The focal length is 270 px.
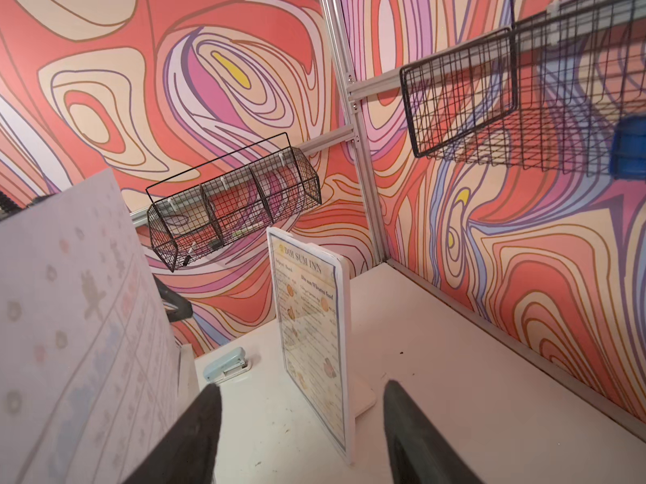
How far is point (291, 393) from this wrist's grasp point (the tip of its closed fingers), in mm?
508

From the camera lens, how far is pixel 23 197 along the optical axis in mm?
532

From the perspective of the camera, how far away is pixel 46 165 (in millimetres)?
532

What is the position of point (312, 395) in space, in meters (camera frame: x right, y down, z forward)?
(-0.021, 0.254, 0.480)

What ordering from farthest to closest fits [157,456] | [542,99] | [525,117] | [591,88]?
[525,117]
[542,99]
[591,88]
[157,456]

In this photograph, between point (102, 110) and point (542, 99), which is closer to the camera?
point (542, 99)

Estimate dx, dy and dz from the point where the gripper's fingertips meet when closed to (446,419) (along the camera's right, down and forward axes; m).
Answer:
(0.196, 0.206, 0.340)

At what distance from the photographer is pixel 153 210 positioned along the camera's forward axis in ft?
1.987

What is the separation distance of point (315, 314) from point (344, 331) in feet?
0.238

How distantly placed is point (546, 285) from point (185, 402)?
20.84 inches

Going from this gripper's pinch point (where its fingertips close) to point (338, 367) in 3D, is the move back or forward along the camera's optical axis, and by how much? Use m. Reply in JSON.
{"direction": "forward", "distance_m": 0.285}

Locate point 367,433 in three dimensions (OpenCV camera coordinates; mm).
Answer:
(70, 288, 444)

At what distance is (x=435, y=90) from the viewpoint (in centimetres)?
50.4

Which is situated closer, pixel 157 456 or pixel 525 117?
pixel 157 456

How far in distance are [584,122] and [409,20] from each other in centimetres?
32.2

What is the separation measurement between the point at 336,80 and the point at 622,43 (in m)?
0.534

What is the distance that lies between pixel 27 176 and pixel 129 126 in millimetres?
229

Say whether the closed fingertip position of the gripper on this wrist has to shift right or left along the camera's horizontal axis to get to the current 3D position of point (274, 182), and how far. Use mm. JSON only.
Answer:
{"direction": "left", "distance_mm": 124}

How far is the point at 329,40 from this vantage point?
67.3 cm

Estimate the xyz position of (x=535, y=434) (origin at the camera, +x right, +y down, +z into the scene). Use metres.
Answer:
(0.289, 0.247, 0.394)

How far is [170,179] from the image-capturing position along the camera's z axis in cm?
62.6

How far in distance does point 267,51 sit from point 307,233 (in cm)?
43.8

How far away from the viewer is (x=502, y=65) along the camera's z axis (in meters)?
0.390

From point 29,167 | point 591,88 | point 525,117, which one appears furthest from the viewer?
point 29,167

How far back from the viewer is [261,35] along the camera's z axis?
61.6 centimetres

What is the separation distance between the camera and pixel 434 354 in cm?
53.6

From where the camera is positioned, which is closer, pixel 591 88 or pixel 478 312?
pixel 591 88
